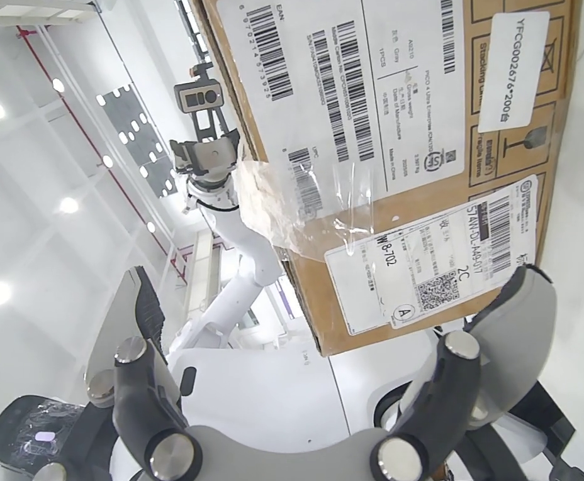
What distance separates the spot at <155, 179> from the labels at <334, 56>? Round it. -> Approximately 667 centimeters.
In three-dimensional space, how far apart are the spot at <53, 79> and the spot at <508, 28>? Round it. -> Approximately 651 centimeters.
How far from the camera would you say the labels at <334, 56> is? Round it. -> Approximately 12 centimeters.
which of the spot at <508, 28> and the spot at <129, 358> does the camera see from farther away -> The spot at <508, 28>.
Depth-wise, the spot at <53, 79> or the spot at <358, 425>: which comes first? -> The spot at <358, 425>.
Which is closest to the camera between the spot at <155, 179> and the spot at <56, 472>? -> The spot at <56, 472>.
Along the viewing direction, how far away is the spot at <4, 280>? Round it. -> Approximately 330 centimeters.
